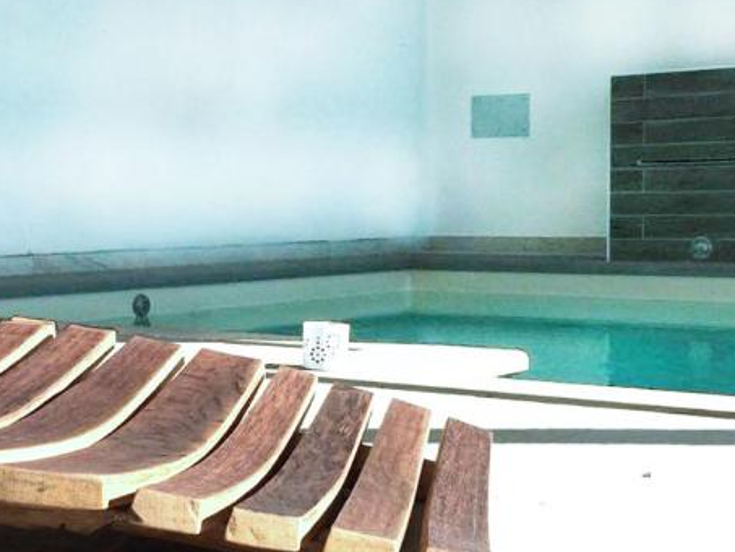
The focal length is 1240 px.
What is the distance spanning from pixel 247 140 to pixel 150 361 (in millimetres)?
7546

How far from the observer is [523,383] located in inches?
145

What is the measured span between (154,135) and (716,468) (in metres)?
7.10

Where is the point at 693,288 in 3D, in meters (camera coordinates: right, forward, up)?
(2.12, 8.05, -0.08)

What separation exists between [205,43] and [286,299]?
2.31 m

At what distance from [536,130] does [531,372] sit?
5130mm

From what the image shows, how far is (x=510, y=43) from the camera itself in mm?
10613

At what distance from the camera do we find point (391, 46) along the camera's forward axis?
35.4 feet

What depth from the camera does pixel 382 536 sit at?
1.62 meters

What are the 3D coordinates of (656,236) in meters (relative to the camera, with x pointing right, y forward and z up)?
(2.07, 8.88, 0.29)

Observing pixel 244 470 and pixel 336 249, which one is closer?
pixel 244 470

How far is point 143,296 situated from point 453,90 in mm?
4652

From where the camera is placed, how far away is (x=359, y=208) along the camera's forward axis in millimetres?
10574

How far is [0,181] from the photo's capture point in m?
8.31

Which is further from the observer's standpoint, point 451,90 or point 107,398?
point 451,90

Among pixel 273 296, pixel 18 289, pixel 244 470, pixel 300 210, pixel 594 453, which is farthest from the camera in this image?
pixel 300 210

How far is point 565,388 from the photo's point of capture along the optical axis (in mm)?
3606

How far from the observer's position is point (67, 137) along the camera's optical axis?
866cm

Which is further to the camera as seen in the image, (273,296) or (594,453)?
(273,296)

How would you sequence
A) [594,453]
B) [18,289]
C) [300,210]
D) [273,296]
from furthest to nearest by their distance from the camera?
[300,210] > [273,296] > [18,289] > [594,453]

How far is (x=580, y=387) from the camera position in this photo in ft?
11.9

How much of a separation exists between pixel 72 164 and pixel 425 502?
709 cm

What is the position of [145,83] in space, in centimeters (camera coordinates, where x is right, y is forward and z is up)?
(-165, 915, 143)
